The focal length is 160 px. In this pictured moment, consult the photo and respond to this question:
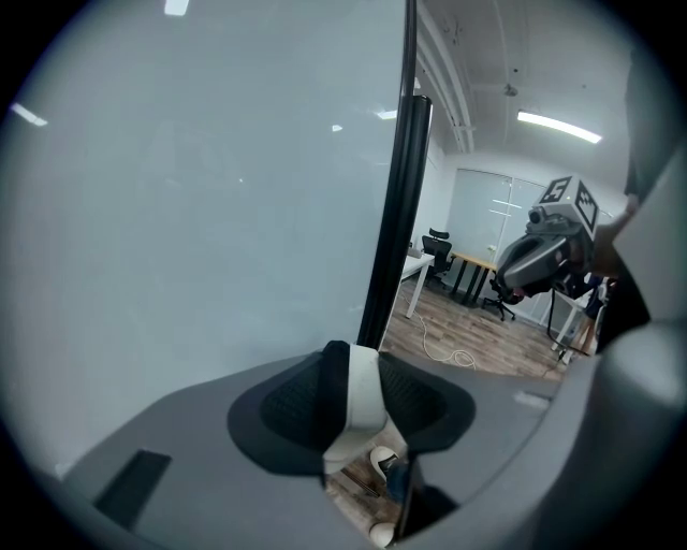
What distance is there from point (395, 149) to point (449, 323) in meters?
2.154

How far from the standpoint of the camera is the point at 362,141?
80 mm

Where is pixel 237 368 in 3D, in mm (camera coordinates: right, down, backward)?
(-57, 51, -69)

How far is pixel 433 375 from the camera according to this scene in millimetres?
61

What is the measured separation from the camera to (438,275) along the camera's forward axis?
108.24 inches

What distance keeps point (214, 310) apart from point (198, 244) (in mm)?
27

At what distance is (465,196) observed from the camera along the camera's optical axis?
2.329m

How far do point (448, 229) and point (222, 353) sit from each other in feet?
10.749

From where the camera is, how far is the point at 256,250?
0.061m

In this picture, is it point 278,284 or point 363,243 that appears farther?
point 363,243

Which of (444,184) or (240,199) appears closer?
(240,199)

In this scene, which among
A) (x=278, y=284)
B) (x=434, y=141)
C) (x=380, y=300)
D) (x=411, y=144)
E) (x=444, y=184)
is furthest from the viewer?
(x=444, y=184)

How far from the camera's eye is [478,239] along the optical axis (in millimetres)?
2284

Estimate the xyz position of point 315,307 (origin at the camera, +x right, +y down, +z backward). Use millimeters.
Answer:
(-19, 22, -100)

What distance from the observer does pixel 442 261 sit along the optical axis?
2.425m

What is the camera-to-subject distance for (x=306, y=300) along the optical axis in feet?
0.302

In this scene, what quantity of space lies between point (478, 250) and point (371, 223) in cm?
315.9

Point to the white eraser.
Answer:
(359,399)
